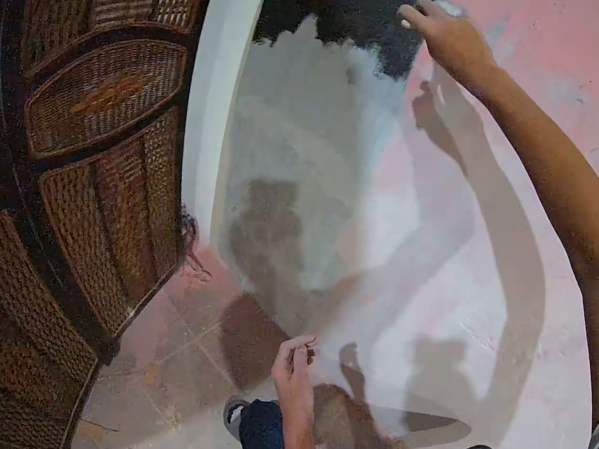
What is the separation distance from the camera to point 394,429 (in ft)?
2.92

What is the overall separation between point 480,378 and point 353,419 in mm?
594

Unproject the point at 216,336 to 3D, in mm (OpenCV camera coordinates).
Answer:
(-353, 451, 1110)

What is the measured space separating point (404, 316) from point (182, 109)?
0.82m

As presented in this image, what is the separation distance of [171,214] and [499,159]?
94.9cm

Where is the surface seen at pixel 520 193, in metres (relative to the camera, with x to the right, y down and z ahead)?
(0.388, -0.066, 0.413)

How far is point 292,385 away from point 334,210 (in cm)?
46.3

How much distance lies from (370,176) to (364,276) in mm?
279

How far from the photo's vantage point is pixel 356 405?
3.250 feet

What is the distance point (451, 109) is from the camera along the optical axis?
46.3cm

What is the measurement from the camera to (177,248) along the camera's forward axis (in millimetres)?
1114

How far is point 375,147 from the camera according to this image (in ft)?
2.00

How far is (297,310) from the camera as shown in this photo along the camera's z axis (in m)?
1.02

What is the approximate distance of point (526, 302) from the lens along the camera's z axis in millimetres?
456

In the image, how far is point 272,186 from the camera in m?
0.89

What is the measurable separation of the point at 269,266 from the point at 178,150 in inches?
20.40

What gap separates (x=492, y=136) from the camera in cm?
42.3

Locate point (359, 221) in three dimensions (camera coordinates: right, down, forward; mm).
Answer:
(147, -9, 709)
